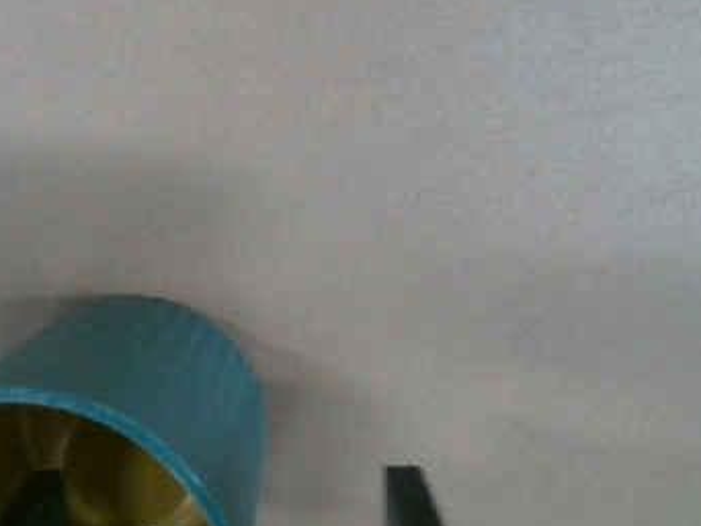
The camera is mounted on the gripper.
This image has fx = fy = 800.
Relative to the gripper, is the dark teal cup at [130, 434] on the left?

Yep.

